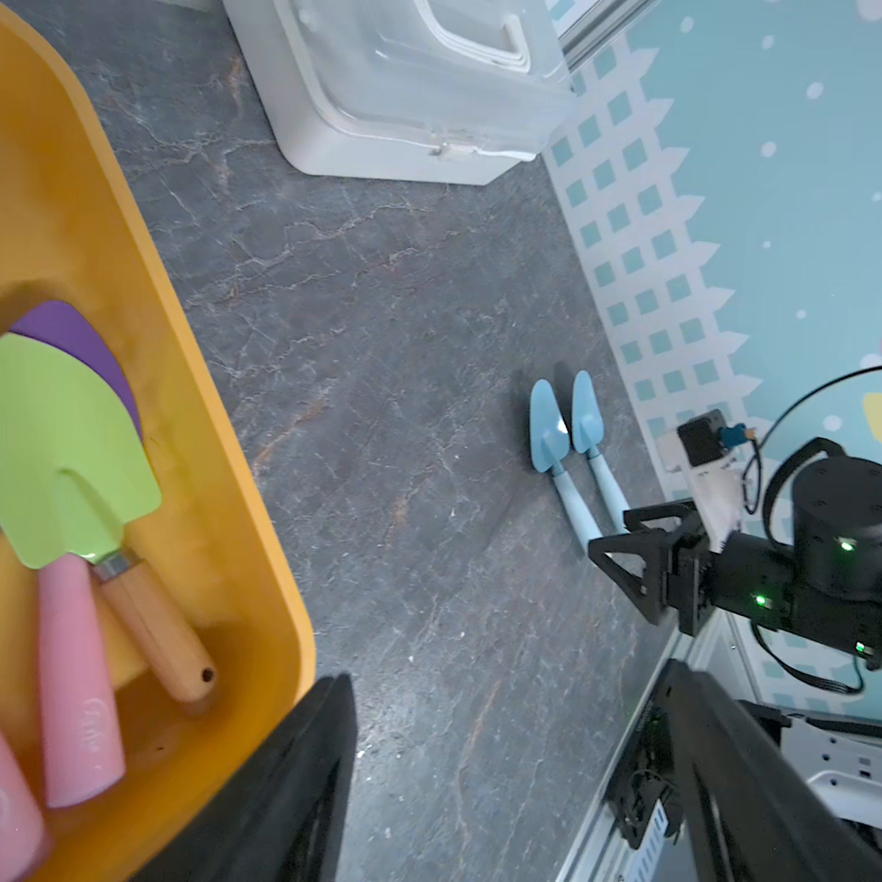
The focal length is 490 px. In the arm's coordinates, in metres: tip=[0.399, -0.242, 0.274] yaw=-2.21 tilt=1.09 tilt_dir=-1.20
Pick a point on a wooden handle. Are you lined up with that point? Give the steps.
Wooden handle: pixel (153, 619)
Where the gripper would land if lowered straight down: (171, 664)
Gap right in the image ≈ -0.012 m
Gap up in the image ≈ 0.019 m
Image right, in the arm's axes = (cos(yaw), sin(yaw)) = (cos(-2.21), sin(-2.21)) = (-0.597, -0.803)
Image up, in the arm's axes = (-sin(yaw), cos(yaw)) = (0.803, -0.597)
Move = gap right × image right + gap up × image up = -0.012 × (-0.597, -0.803) + 0.019 × (0.803, -0.597) = (0.022, -0.002) m
New position = tip + move = (0.399, -0.242) + (0.022, -0.002) = (0.421, -0.244) m
Distance to move = √(0.022² + (-0.002)²) = 0.022 m
Lined up (within 0.02 m)? 0.022 ≥ 0.02, so no
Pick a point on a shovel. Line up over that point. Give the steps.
Shovel: pixel (51, 442)
Where the gripper would land if lowered straight down: (171, 664)
Gap right in the image ≈ -0.068 m
Gap up in the image ≈ 0.094 m
Image right, in the arm's axes = (cos(yaw), sin(yaw)) = (cos(-2.21), sin(-2.21)) = (-0.597, -0.803)
Image up, in the arm's axes = (-sin(yaw), cos(yaw)) = (0.803, -0.597)
Move = gap right × image right + gap up × image up = -0.068 × (-0.597, -0.803) + 0.094 × (0.803, -0.597) = (0.116, -0.002) m
New position = tip + move = (0.399, -0.242) + (0.116, -0.002) = (0.515, -0.244) m
Distance to move = √(0.116² + (-0.002)²) = 0.116 m
Lined up before moving (within 0.02 m)? 0.116 ≥ 0.02, so no
